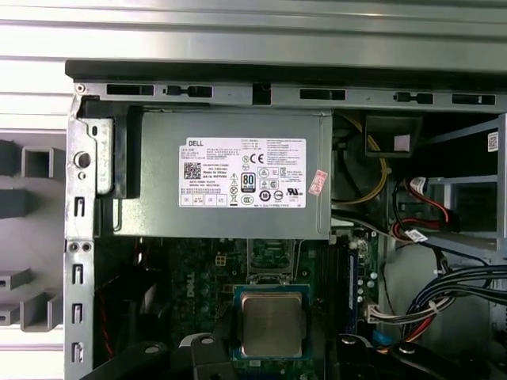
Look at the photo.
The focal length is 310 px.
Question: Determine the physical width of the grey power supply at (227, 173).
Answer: I'd say 7.9 centimetres.

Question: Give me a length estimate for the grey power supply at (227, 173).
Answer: Approximately 11.4 centimetres.

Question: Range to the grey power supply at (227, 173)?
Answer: Approximately 19.2 centimetres.

